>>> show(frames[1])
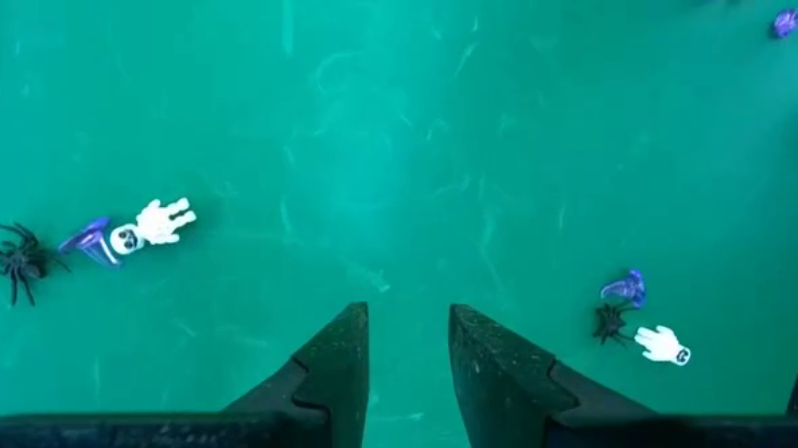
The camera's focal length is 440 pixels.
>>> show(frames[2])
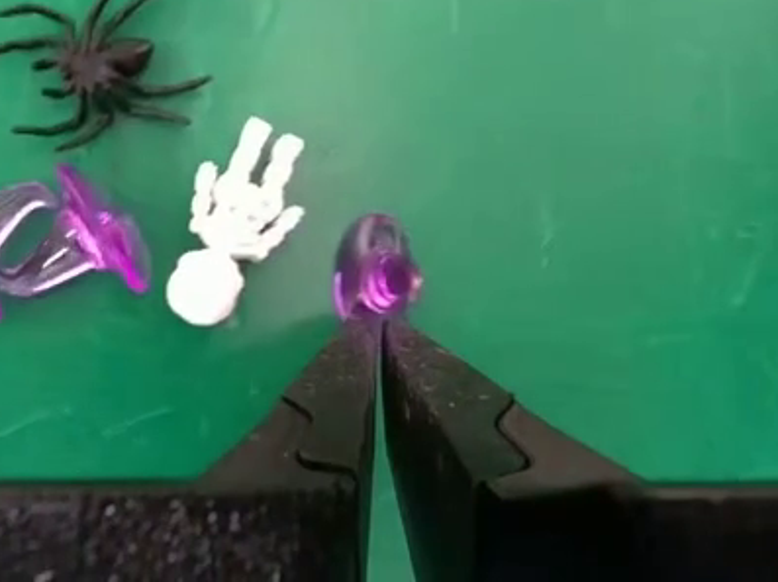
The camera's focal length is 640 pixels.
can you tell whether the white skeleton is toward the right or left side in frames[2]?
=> left
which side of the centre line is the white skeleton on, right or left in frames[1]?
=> left
